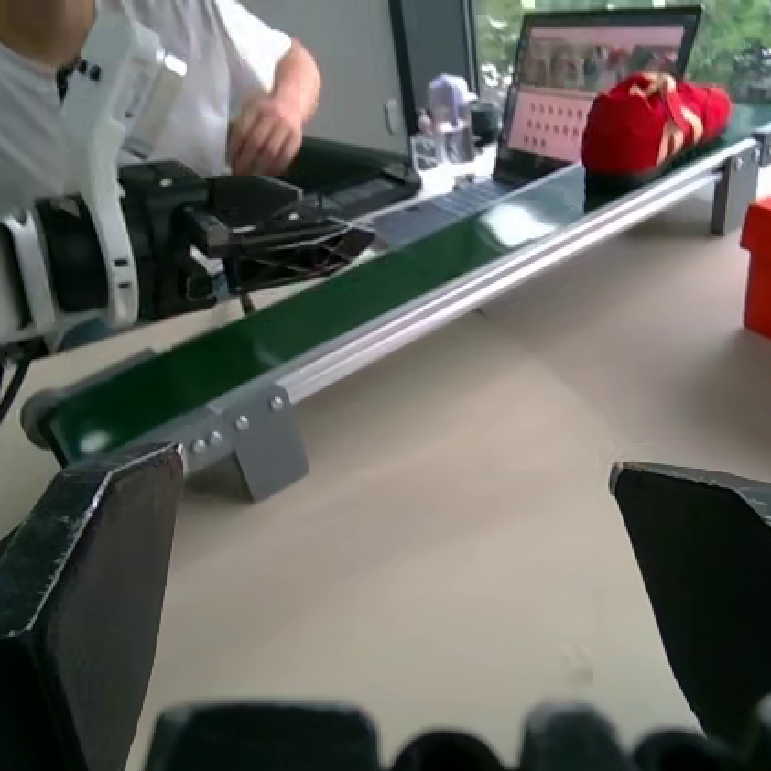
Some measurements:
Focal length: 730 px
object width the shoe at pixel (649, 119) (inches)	2.7
